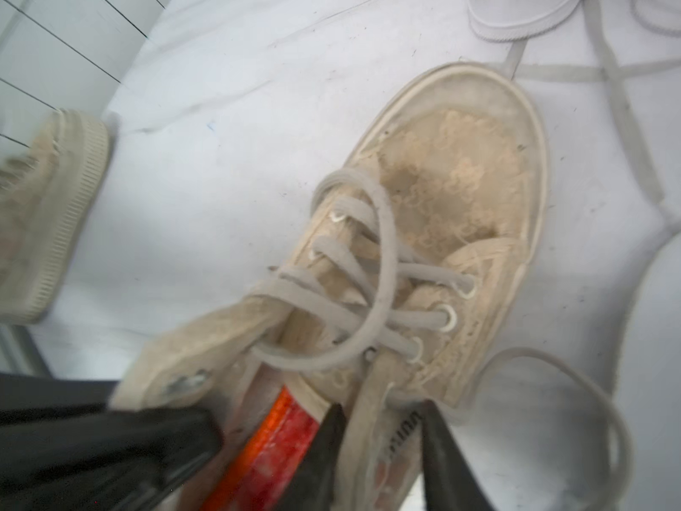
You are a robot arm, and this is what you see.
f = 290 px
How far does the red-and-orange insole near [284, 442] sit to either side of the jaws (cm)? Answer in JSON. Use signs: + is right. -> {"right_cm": -3.4}
